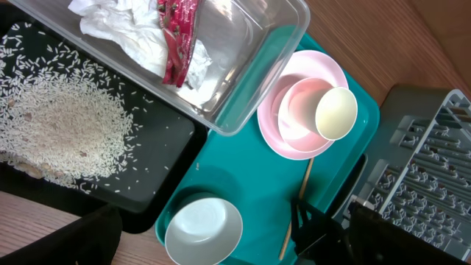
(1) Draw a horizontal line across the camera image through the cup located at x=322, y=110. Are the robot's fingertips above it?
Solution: No.
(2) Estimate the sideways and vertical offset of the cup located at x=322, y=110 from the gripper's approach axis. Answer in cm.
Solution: To line the gripper up with the cup located at x=322, y=110 in its own frame, it should move 12.1 centimetres right and 4.7 centimetres down.
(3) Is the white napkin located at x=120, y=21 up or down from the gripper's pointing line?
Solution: In the tool frame, pointing straight at the white napkin located at x=120, y=21 requires the gripper to move up.
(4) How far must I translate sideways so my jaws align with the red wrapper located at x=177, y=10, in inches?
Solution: Roughly 2.7 inches left for the red wrapper located at x=177, y=10.
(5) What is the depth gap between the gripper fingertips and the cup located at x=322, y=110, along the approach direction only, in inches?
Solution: Something like 9.6 inches.
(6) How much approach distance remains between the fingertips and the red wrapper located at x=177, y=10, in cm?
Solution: 24.5 centimetres along the approach axis.
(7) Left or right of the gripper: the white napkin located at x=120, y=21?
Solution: left
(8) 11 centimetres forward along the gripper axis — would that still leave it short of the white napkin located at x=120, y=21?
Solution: Yes.
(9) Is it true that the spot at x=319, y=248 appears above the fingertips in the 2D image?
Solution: No.
